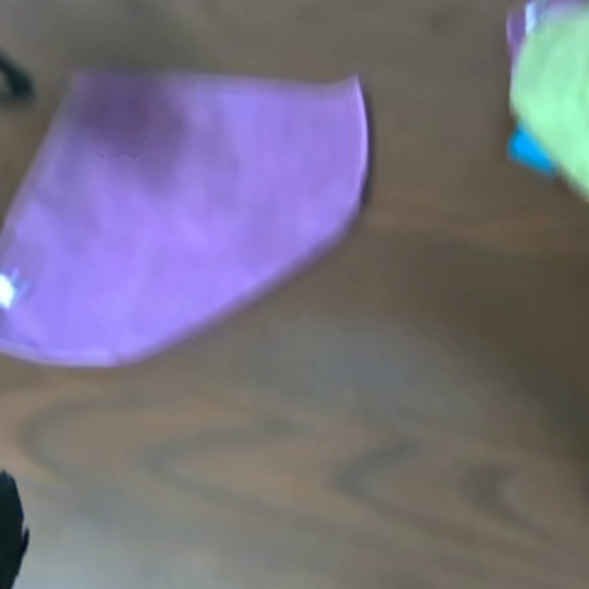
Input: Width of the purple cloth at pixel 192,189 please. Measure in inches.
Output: about 11.7 inches
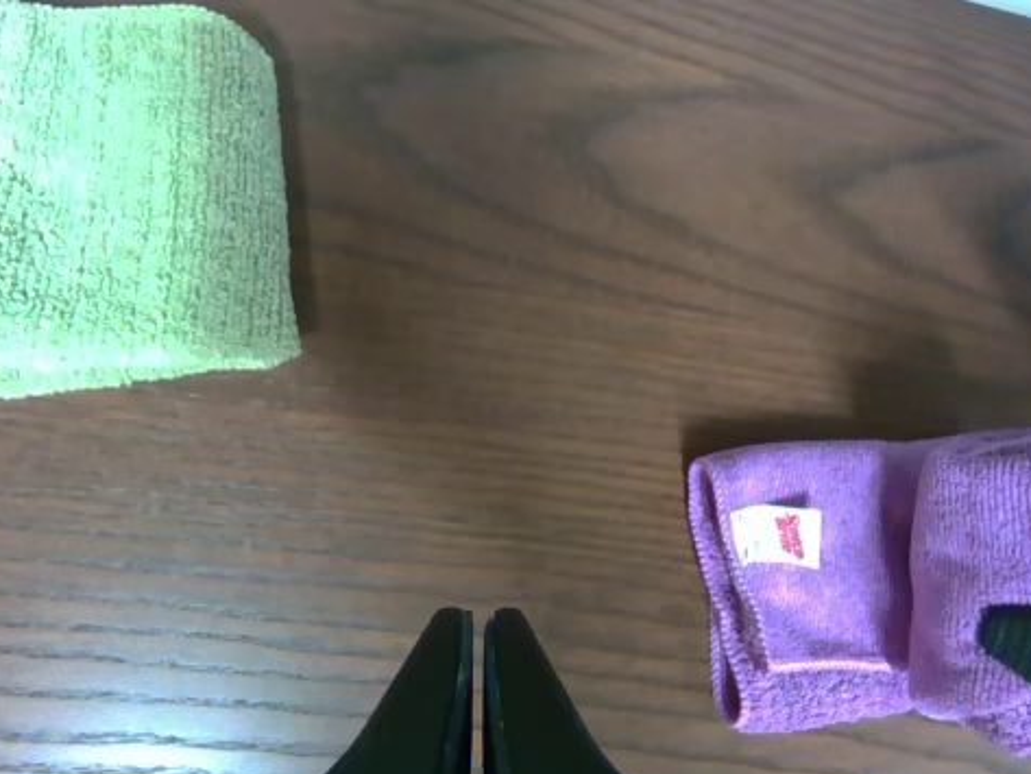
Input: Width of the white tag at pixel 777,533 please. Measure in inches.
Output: about 0.8 inches
